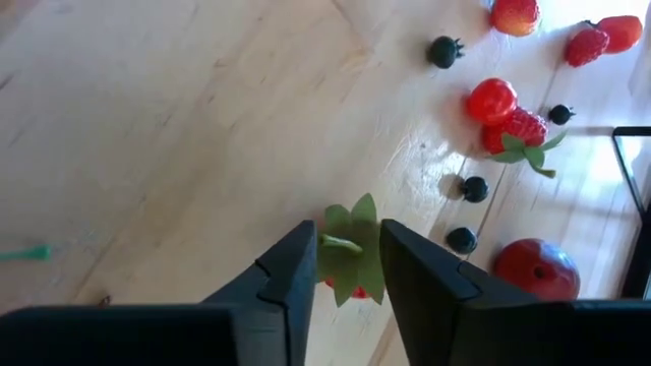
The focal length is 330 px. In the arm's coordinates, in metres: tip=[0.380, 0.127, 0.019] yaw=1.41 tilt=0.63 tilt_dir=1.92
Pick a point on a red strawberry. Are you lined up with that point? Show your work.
Red strawberry: pixel (623, 26)
Going straight down, the gripper lands at: (338, 234)
Error right in the picture ~ 0.274 m
Error up in the picture ~ 0.132 m
Picture right, in the arm's axes = (cos(yaw), sin(yaw)) = (cos(1.41), sin(1.41)) = (0.160, 0.987)
Picture up, in the arm's axes = (-sin(yaw), cos(yaw)) = (-0.987, 0.160)
Move = error right * picture right + error up * picture up = 0.274 * (0.160, 0.987) + 0.132 * (-0.987, 0.160) = (-0.086, 0.292) m
Goal = tip + move = (0.380, 0.127) + (-0.086, 0.292) = (0.294, 0.419) m
Length of the move = sqrt((-0.086)**2 + 0.292**2) = 0.304 m
Lined up (within 0.02 m)? 0.304 >= 0.02, so no
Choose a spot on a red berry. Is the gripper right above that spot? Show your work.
Red berry: pixel (525, 126)
Going straight down, the gripper lands at: (338, 234)
Error right in the picture ~ 0.123 m
Error up in the picture ~ 0.045 m
Picture right, in the arm's axes = (cos(yaw), sin(yaw)) = (cos(1.41), sin(1.41)) = (0.160, 0.987)
Picture up, in the arm's axes = (-sin(yaw), cos(yaw)) = (-0.987, 0.160)
Move = error right * picture right + error up * picture up = 0.123 * (0.160, 0.987) + 0.045 * (-0.987, 0.160) = (-0.025, 0.129) m
Goal = tip + move = (0.380, 0.127) + (-0.025, 0.129) = (0.355, 0.256) m
Length of the move = sqrt((-0.025)**2 + 0.129**2) = 0.131 m
Lined up (within 0.02 m)? 0.131 >= 0.02, so no
